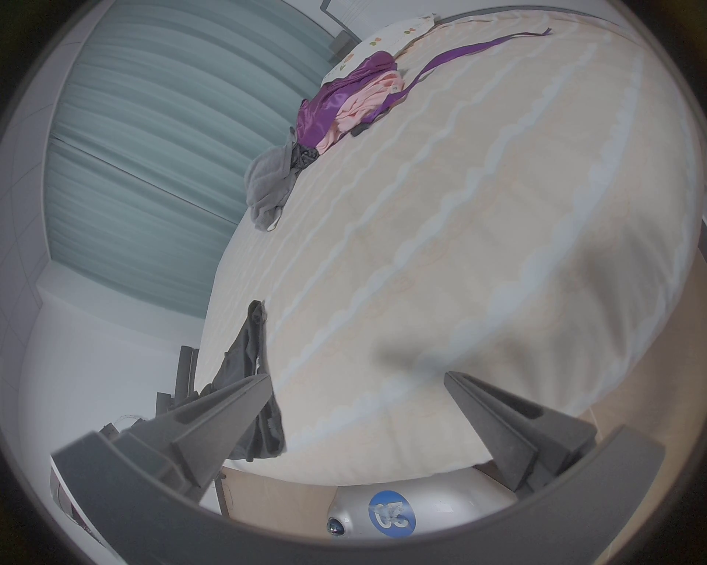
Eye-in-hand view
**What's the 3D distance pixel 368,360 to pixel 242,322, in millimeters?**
It's about 365 mm.

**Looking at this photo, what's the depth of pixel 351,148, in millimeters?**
Depth: 292 mm.

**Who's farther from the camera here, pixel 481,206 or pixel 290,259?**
It's pixel 290,259.

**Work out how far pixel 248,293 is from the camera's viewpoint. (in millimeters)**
Approximately 419 mm.

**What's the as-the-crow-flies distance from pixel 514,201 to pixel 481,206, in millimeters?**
Approximately 22 mm.

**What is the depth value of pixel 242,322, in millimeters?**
Around 391 mm.

